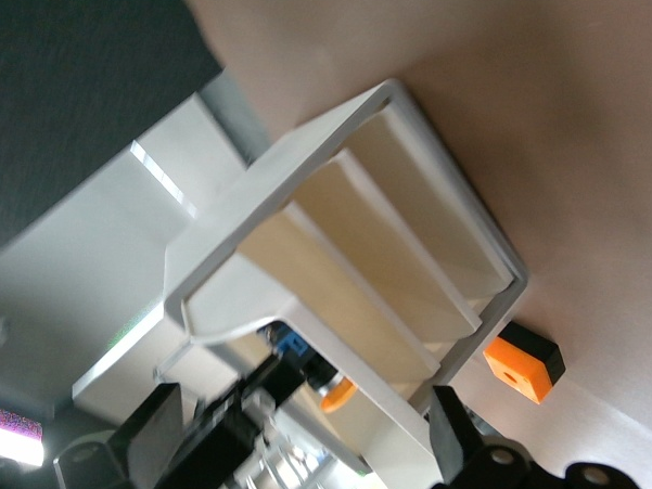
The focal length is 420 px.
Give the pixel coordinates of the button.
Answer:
[339,391]

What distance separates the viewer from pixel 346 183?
399 millimetres

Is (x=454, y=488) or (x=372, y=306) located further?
(x=372, y=306)

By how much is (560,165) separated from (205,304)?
0.960ft

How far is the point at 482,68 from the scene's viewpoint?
31.3cm

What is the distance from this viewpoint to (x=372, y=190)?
395mm

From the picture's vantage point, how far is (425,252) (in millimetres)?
421

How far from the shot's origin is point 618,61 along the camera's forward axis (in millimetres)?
234

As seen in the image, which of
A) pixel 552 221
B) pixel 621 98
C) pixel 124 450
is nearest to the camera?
pixel 124 450

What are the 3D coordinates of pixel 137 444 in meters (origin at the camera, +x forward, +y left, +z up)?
(0.116, 0.053, -0.056)

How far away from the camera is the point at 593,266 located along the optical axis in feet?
1.24

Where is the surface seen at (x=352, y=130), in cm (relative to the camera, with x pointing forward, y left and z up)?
(37.6, -2.3, 10.2)

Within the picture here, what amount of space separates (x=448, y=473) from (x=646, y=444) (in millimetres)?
628

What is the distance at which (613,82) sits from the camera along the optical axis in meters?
0.24

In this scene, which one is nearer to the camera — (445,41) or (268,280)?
(268,280)

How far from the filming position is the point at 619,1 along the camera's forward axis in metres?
0.21

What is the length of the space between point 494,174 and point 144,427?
364 millimetres

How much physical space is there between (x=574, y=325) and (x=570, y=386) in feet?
0.63
